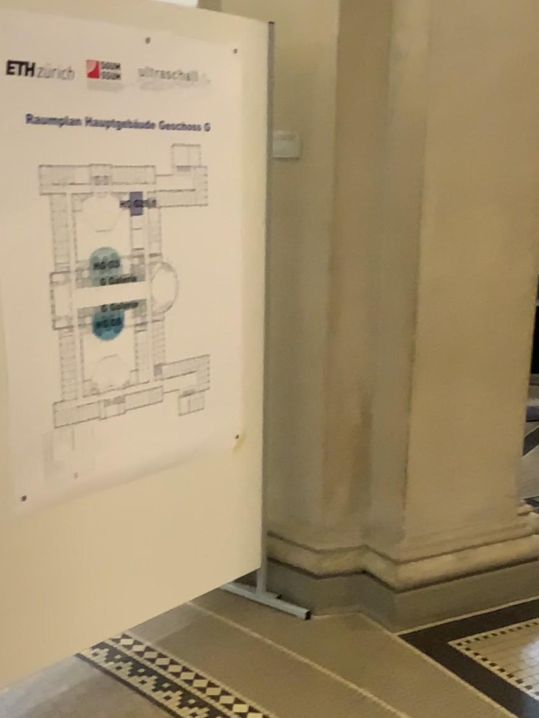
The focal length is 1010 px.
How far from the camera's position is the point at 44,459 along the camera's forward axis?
8.89 feet

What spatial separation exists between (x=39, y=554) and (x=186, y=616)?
2.54 ft

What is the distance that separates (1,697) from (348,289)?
1659 mm

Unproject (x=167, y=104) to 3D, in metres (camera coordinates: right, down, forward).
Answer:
(-0.28, -0.71, 2.89)

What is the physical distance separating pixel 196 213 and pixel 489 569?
5.33 ft

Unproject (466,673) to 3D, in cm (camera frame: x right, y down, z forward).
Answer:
(62, 98, 306)

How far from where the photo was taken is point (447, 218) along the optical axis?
329 centimetres

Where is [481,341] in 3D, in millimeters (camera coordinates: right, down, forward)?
(718, -59, 3420)

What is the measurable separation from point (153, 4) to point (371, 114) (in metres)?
0.79

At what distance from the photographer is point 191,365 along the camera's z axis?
3.11 meters

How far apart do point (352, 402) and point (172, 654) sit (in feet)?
3.37

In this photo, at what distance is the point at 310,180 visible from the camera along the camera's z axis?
332 cm

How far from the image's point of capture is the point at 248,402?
11.2 ft

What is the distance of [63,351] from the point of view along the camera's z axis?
2709 mm

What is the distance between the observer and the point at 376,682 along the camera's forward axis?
9.86 feet

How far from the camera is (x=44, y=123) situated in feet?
8.46

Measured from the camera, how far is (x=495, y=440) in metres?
3.54
